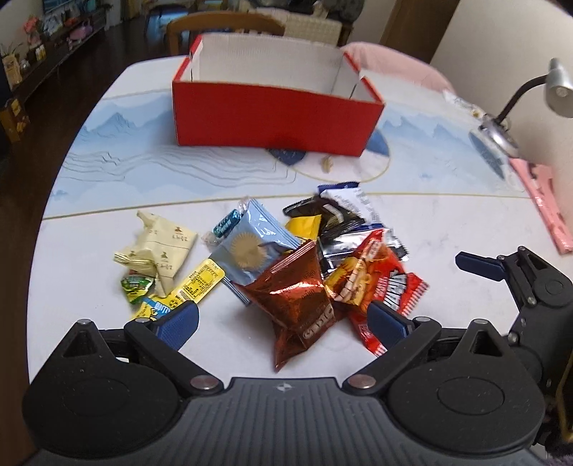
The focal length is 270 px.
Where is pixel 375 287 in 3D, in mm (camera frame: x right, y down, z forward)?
(92, 48, 255)

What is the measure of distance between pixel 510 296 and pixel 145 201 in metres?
0.573

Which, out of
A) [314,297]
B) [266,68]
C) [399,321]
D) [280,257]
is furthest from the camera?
[266,68]

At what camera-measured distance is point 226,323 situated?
0.245 meters

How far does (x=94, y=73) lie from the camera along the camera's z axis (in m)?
1.756

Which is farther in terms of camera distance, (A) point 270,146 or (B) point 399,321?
(A) point 270,146

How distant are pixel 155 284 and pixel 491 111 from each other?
1294 mm

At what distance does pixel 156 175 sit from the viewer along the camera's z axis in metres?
0.319

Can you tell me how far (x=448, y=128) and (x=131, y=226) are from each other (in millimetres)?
732

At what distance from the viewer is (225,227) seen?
263 millimetres

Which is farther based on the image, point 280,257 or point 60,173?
point 60,173

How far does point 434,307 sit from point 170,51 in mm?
1126

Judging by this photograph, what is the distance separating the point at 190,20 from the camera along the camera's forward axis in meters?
0.699

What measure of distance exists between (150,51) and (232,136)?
2890mm

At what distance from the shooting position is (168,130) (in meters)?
0.367

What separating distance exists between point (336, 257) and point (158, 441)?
9.79 inches

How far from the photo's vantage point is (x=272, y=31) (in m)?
0.798

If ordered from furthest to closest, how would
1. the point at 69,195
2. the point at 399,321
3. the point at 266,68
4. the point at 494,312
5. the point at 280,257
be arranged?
the point at 266,68
the point at 494,312
the point at 69,195
the point at 280,257
the point at 399,321

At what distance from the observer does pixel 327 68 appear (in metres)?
0.451

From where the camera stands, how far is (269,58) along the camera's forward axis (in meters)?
0.425

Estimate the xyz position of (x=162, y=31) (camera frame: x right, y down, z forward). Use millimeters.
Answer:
(-1580, -2710, 2440)

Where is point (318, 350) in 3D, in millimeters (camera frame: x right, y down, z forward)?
(35, 108, 247)

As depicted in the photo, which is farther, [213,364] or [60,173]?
[60,173]
